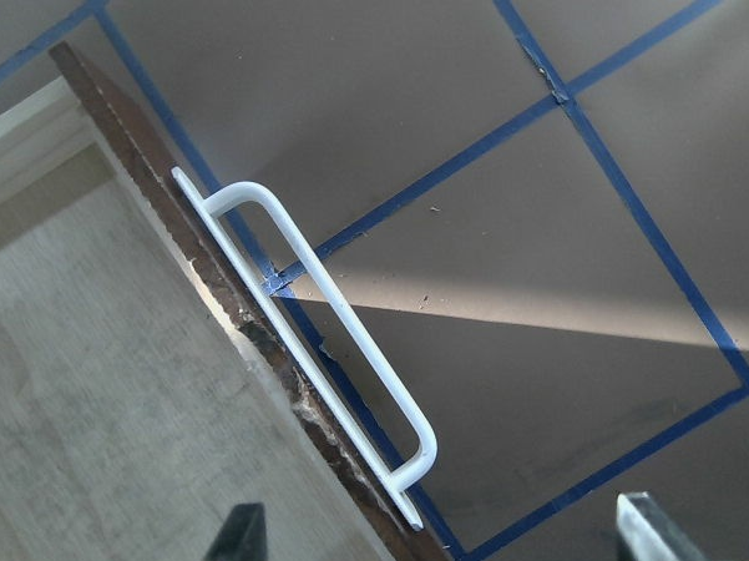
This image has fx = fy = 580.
Is the handle seen at 349,319 left or right of the robot hand?
[a] right
[b] left
-> [b] left
Where along the depth axis is the handle seen at 349,319, counting from the camera?
[a] 4.9 inches
[b] 22.9 inches
[c] 10.5 inches
-> [c] 10.5 inches
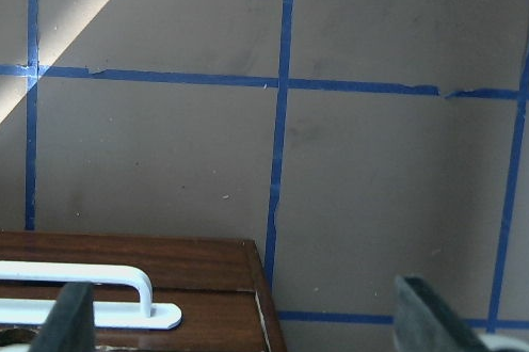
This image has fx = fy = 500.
Is the handle seen at 26,269 left or right of the robot hand?
[a] left
[b] right
-> [a] left
Where along the depth axis is the handle seen at 26,269, counting from the camera?
[a] 24.4 inches
[b] 12.9 inches
[c] 6.8 inches
-> [b] 12.9 inches
